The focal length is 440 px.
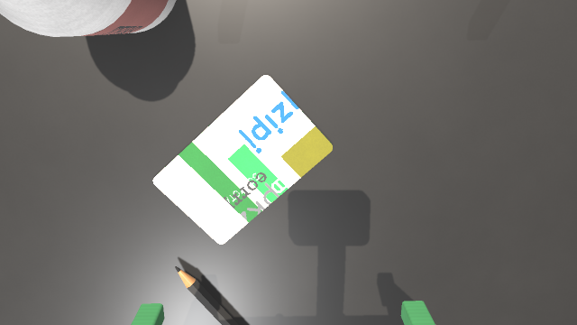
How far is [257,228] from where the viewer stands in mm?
248

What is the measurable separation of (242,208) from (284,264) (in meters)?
0.043

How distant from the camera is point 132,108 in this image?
0.226 metres

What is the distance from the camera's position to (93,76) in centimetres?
22.0

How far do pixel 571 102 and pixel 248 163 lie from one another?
17.4 centimetres

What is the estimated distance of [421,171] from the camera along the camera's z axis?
240mm

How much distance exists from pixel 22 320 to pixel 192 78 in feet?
0.594

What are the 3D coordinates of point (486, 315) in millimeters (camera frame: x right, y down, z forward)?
(122, 94, 269)

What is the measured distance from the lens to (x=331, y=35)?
21.7 cm

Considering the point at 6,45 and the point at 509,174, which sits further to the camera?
the point at 509,174

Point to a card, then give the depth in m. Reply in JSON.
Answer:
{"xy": [243, 161], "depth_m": 0.235}

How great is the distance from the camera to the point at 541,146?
0.779 feet

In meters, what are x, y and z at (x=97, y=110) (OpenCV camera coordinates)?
(-0.098, -0.027, 0.226)

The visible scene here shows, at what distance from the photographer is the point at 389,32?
21.8 cm

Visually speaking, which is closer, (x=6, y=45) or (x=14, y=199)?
(x=6, y=45)

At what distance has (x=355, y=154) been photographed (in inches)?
9.30

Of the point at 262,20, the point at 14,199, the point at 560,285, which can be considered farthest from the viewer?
the point at 560,285

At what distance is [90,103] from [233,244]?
0.352ft
